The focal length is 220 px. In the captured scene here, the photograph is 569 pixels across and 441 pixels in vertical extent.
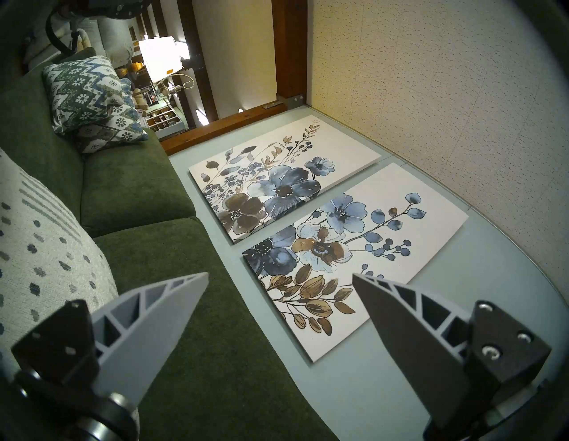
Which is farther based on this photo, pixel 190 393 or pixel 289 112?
pixel 289 112

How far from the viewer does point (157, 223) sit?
0.86 m

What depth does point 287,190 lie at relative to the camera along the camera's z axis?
138.1 centimetres

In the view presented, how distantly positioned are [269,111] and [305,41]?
0.72 m

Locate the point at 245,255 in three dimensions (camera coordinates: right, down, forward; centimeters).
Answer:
(-18.7, 19.2, 112.9)

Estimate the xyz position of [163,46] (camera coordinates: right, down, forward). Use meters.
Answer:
(-0.924, -1.355, 1.441)

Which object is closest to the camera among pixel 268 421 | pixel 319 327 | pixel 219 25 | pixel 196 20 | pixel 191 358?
pixel 268 421

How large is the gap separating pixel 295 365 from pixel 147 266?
67.6 centimetres

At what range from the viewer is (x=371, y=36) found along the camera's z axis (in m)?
1.29

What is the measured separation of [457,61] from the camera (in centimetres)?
93.5

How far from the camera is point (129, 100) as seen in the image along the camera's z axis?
106.3 centimetres

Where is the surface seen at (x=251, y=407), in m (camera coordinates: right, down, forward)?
(-0.069, 0.441, 0.446)

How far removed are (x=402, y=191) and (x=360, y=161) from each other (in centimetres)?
36.7

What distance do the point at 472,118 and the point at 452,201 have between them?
53.0 cm

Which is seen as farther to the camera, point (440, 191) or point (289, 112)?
point (289, 112)

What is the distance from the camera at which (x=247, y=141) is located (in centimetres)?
177.1

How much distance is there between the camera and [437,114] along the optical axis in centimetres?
120.5

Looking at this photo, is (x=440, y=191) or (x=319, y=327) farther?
(x=440, y=191)

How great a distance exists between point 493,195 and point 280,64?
204.0cm

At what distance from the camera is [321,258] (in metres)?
1.08

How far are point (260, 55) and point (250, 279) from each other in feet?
8.75

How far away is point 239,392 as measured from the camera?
1.526 ft

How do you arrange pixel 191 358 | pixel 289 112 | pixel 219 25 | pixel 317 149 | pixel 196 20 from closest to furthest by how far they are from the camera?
pixel 191 358, pixel 317 149, pixel 289 112, pixel 219 25, pixel 196 20
